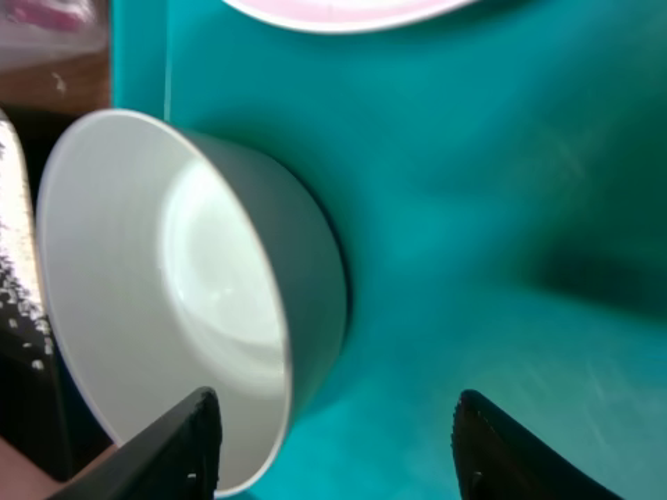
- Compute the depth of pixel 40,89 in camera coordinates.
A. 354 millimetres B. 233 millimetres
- B. 233 millimetres
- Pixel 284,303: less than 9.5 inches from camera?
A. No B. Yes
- B. Yes
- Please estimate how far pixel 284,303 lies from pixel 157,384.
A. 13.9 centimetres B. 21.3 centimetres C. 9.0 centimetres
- C. 9.0 centimetres
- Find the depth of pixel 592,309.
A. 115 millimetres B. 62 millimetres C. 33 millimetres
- A. 115 millimetres
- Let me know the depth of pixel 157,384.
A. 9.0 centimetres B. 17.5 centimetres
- B. 17.5 centimetres
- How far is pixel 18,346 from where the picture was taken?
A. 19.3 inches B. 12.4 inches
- B. 12.4 inches
